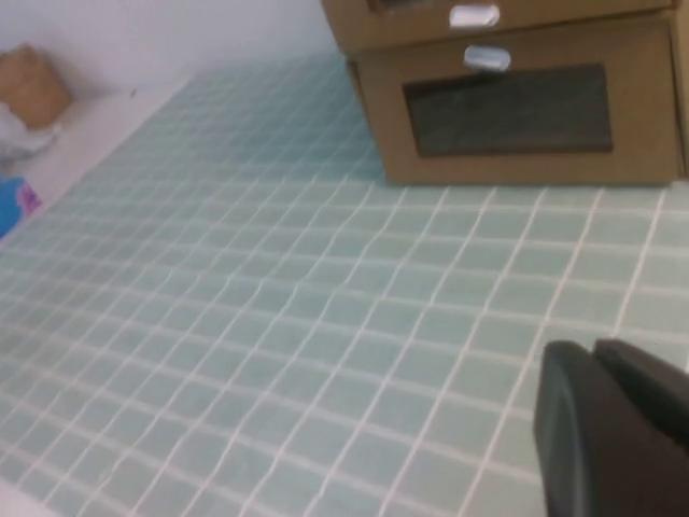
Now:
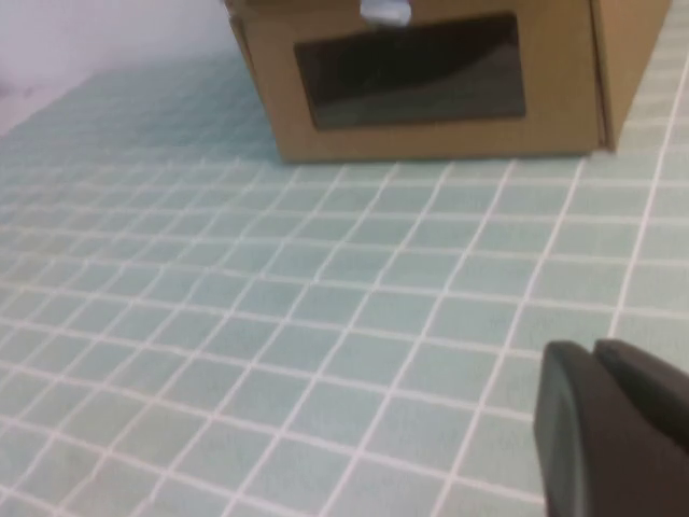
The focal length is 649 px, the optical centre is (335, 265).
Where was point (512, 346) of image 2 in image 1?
hidden
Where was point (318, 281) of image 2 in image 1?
[433, 304]
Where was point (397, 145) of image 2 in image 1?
[494, 173]
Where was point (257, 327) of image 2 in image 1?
[386, 345]
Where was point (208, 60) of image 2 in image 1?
[302, 65]
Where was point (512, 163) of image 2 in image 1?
[601, 191]
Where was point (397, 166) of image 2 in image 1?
[495, 190]
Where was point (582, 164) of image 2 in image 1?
[664, 195]
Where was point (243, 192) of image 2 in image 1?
[356, 212]
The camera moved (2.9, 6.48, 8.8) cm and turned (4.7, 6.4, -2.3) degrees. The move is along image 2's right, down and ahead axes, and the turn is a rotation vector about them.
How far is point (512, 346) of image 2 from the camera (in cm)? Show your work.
Same point in image 1: hidden, so can't triangulate
Depth by eye ≈ 33.2 cm
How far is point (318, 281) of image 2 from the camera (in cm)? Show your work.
Same point in image 1: (433, 304)
Lens distortion: small
Corrected for the turn = (433, 304) rotated by (-4.7, -6.4, 2.3) degrees = (358, 360)
Disparity in y = 360 - 281 = 79 px
Pixels from centre = 360 - 265 = 95 px
Depth = (focal length · move down - pixels from centre · move ahead) / disparity = (649 · 6.48 - 95 · 8.8) / 79 = (4205.52 - 836) / 79 = 3369.52 / 79 = 42.7 cm
